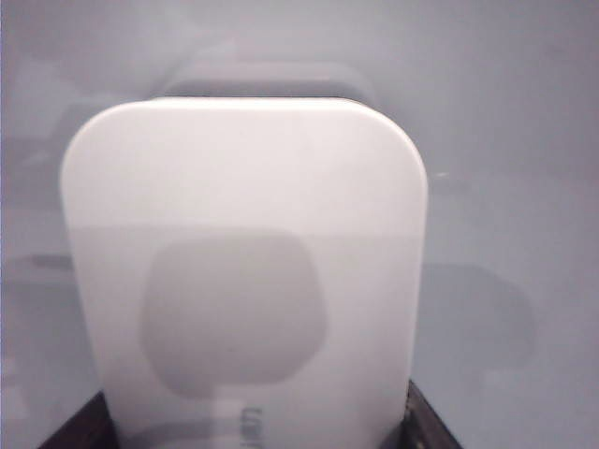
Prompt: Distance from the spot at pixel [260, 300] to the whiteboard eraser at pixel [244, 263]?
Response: approx 0.8 centimetres

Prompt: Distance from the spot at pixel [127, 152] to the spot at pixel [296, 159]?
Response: approx 2.8 centimetres

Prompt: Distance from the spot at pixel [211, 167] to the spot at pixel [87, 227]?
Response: approx 2.4 centimetres

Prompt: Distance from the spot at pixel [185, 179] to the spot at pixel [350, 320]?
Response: approx 3.9 centimetres

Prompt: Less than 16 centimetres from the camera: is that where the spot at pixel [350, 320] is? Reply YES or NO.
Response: YES

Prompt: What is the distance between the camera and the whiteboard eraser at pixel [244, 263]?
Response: It's 7.6 centimetres away.

